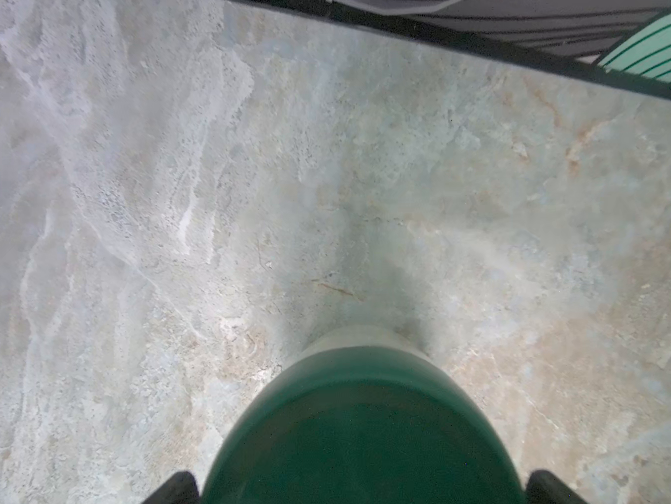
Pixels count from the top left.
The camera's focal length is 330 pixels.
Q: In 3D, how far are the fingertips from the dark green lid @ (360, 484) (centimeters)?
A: 1.9 cm.
